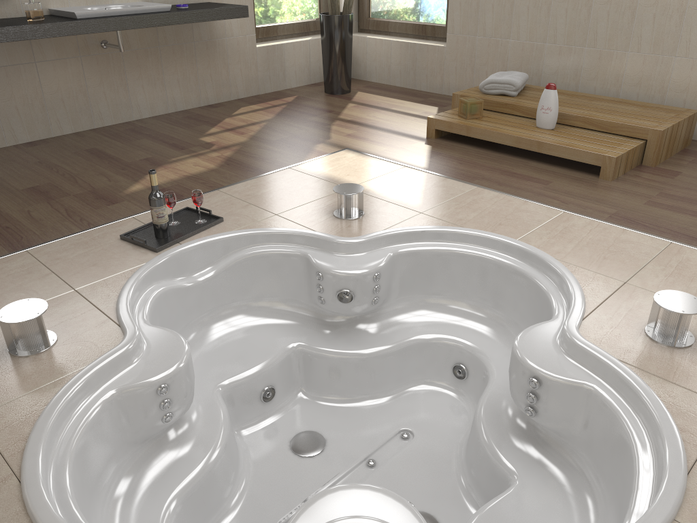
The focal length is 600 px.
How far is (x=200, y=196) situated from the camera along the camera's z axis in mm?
2783

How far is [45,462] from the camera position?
5.09 ft

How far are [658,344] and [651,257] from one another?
0.67m

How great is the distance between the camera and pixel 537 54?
4549 millimetres

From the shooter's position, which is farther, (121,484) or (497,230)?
(497,230)

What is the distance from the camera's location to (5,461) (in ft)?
5.12

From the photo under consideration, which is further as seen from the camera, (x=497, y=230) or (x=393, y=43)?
(x=393, y=43)

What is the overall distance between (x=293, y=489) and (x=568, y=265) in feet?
4.59

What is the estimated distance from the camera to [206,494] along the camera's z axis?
6.76 ft

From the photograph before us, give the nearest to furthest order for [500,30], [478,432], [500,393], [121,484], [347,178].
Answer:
[121,484]
[478,432]
[500,393]
[347,178]
[500,30]

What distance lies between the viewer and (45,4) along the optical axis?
12.8 feet

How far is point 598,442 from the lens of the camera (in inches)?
73.8

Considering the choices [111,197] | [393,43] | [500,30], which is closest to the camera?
[111,197]

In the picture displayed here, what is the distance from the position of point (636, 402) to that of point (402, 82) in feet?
14.2

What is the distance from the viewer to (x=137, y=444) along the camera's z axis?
199 centimetres

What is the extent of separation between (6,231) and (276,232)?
1.27 metres

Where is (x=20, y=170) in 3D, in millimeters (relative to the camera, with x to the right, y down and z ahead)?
(-1945, -538, 3575)

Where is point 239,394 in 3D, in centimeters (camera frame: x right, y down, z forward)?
(-45, 55, 248)

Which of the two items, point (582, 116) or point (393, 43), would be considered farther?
point (393, 43)

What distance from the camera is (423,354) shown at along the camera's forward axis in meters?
2.73

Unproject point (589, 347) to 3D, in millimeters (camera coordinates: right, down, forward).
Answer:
(769, 274, 1924)

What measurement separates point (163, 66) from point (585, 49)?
3115 millimetres

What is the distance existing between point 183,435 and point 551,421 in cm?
127
